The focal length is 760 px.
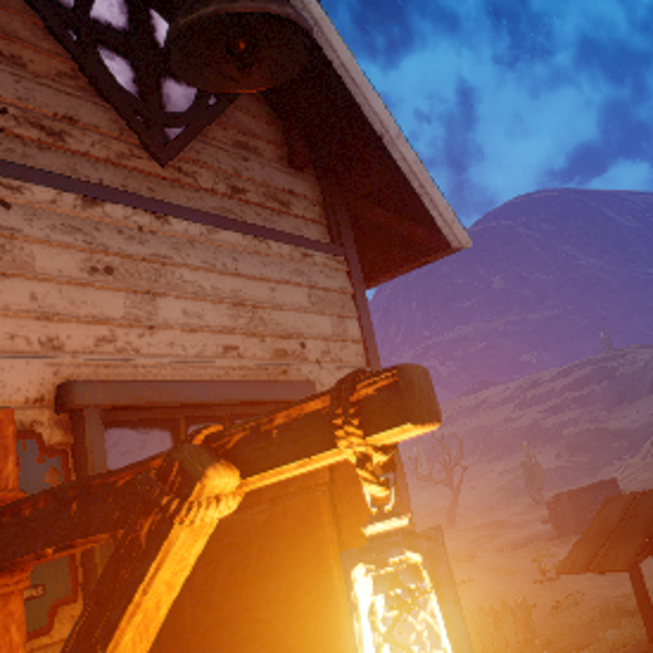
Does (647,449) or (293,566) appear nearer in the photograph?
(293,566)

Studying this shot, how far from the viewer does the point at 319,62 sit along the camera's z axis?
6219 mm

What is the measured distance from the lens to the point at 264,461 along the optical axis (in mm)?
1894

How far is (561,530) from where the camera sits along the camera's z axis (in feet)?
108

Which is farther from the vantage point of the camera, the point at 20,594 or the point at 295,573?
the point at 295,573

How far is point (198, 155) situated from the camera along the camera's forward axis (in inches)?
224

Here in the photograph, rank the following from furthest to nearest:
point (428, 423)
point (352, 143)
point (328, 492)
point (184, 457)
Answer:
point (352, 143), point (328, 492), point (184, 457), point (428, 423)

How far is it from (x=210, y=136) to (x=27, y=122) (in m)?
1.53

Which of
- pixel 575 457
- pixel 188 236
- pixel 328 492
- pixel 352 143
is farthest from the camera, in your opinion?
pixel 575 457

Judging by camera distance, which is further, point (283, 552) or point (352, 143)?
point (352, 143)

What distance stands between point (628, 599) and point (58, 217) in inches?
550

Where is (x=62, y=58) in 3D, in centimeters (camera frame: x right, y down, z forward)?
(-163, -172, 496)

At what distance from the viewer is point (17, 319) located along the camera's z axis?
4193 mm

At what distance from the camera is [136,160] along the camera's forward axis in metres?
5.21

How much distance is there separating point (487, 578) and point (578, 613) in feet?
21.7

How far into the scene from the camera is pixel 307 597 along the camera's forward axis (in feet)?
11.3

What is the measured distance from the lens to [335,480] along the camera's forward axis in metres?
3.41

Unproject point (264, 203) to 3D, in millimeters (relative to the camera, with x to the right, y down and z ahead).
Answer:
(-463, -1009, 6148)

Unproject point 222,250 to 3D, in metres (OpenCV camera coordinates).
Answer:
(-0.69, -0.56, 5.51)

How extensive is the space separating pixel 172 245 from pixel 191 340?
63cm

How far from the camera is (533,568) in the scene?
73.0 ft

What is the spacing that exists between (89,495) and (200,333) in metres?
2.93

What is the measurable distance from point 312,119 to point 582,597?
45.2 feet
